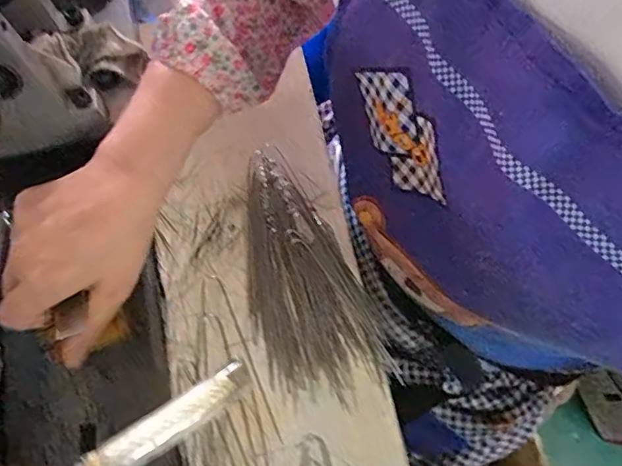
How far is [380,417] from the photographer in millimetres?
369

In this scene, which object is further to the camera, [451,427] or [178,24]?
[451,427]

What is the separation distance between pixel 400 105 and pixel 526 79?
7.3cm

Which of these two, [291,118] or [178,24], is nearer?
[178,24]

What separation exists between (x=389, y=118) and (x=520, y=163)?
0.269 ft

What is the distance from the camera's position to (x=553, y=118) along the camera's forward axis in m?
0.183

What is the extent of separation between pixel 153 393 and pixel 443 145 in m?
0.279

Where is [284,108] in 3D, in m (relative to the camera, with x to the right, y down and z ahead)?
(-0.023, -0.112, 0.442)

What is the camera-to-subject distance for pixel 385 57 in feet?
0.800

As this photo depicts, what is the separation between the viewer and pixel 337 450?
36.2cm

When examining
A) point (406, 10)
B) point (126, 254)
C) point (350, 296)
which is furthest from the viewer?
point (350, 296)

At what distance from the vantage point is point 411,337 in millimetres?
403

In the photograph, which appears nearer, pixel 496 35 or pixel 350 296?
pixel 496 35

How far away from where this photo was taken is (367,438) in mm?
365

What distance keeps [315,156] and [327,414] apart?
214 mm

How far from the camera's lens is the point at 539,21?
6.91 inches

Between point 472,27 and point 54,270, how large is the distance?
264 mm

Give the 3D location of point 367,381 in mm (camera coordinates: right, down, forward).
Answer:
(43, 113, 377)

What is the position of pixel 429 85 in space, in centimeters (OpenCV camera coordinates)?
(5.3, -6.6, 22.3)

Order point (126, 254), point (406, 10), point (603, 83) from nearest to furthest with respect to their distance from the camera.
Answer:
point (603, 83) < point (406, 10) < point (126, 254)

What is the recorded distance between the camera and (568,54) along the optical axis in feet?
0.567

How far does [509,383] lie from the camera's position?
16.49 inches

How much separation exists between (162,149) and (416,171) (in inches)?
6.57
